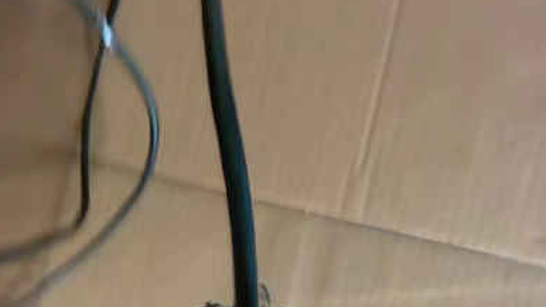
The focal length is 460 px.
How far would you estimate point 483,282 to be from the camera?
237 mm

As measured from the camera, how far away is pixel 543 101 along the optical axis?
0.241 meters

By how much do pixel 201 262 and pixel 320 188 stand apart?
0.080m

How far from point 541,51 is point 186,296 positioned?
0.753 ft

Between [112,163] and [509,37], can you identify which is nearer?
[509,37]

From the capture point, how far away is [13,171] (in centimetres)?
22.5

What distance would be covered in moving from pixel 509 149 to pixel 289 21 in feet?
0.443

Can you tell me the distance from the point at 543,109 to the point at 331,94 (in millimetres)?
106

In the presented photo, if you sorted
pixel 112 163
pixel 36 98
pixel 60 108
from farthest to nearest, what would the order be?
pixel 112 163 > pixel 60 108 > pixel 36 98

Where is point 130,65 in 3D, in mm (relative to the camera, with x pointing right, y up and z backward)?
(-88, 54, -281)

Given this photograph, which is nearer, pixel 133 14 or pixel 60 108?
pixel 60 108

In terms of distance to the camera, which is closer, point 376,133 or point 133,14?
point 376,133

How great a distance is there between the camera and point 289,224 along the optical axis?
255 millimetres

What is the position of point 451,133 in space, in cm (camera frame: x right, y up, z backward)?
(9.3, 1.0, -24.7)

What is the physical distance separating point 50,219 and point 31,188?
29mm

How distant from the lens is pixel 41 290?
266 millimetres

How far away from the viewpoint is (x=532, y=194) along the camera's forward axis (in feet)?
0.779

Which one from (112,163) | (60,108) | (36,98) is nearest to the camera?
(36,98)

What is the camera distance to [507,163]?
241 mm

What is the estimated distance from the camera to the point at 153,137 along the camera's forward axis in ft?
0.897

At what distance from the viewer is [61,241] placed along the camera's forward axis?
0.273m

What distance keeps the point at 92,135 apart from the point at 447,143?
8.12 inches

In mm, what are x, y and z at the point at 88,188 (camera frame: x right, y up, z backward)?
(-115, -22, -277)
